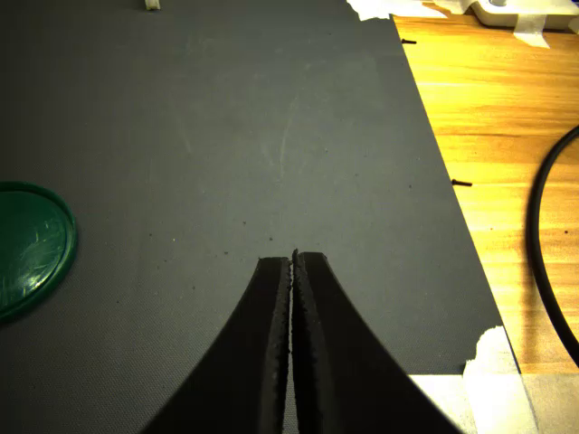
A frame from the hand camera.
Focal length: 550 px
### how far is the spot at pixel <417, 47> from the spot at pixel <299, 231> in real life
7in

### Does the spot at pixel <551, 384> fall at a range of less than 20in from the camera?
Yep

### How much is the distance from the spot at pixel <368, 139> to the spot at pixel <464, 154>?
2in

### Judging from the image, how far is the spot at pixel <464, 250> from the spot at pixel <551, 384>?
3in

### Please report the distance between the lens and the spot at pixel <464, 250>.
12in

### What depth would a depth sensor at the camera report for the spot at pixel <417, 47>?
16in

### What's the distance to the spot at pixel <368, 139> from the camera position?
13in

